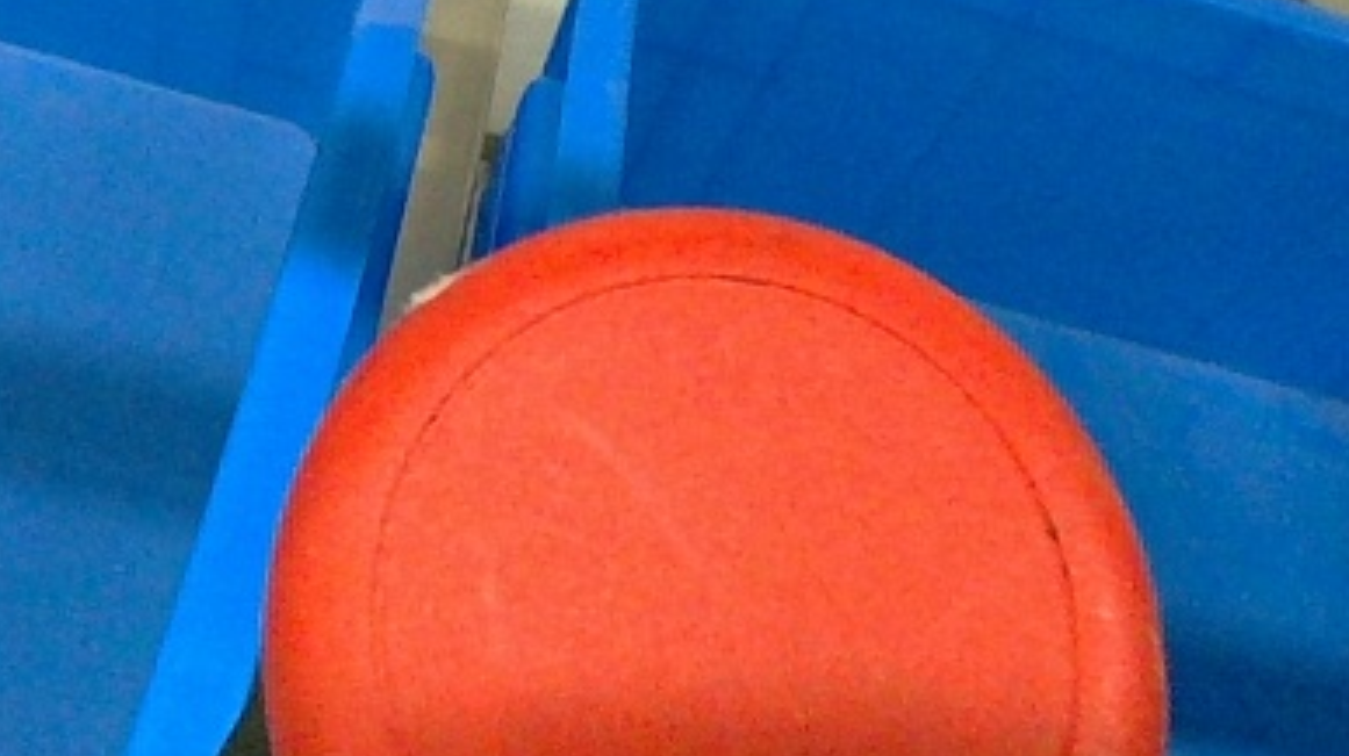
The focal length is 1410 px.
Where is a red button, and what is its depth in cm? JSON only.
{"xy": [716, 635], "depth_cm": 6.2}
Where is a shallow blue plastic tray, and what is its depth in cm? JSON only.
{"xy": [1274, 228], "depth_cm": 48.6}
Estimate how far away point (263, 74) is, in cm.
48.9
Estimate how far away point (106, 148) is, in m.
0.478
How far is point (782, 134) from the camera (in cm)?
47.9
